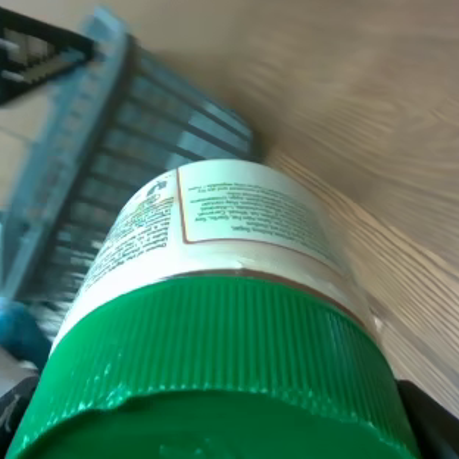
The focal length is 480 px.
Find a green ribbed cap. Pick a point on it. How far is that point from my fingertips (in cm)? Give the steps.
Where the fingertips would meet: pixel (230, 405), depth ≈ 9.5 cm
Green ribbed cap: pixel (216, 395), depth ≈ 6.0 cm
Forward = object depth - fingertip depth = 6.0 - 9.5 = -3.5 cm
Right of the fingertips ≈ -0.2 cm
Down from the fingertips ≈ -1.4 cm
Distance = √(forward² + right² + down²) = √((-3.5)² + (-0.2)² + (-1.4)²) = 3.8 cm
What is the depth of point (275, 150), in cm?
72.5
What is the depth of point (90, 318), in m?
0.08
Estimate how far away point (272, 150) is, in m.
0.73
